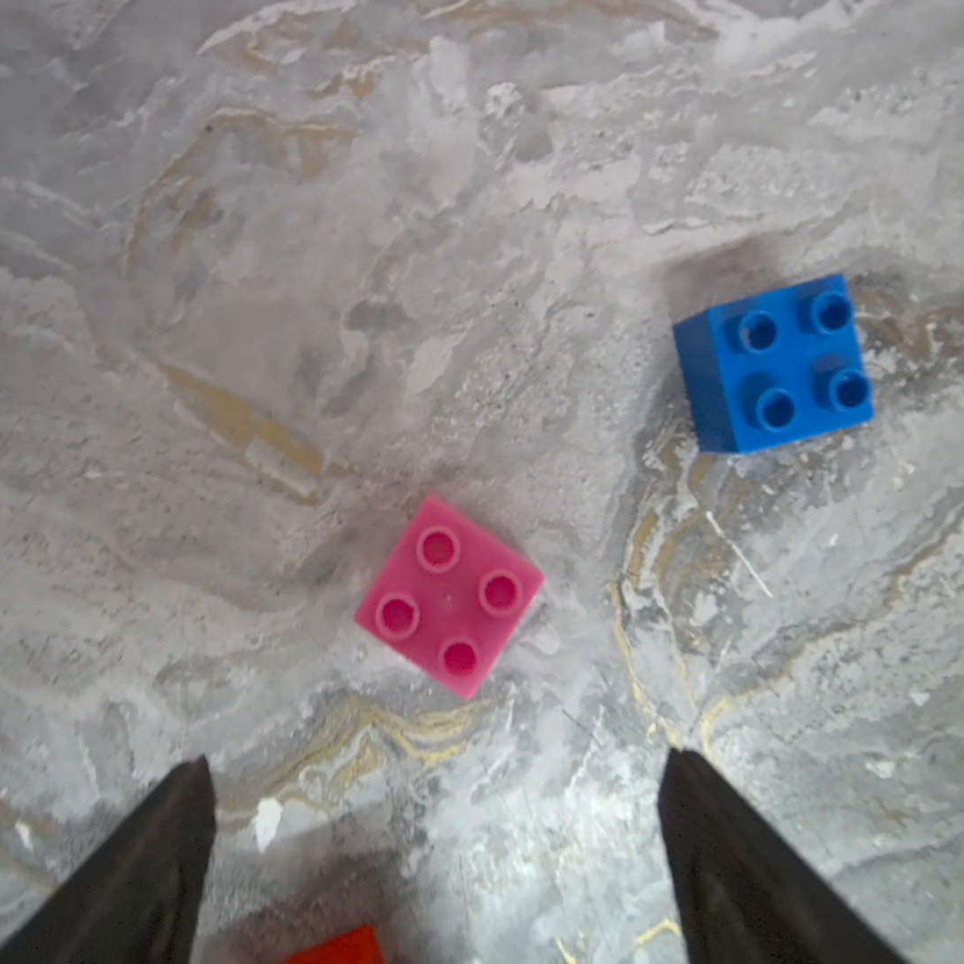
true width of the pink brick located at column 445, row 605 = 1.2 in
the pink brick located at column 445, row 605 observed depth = 5.2 in
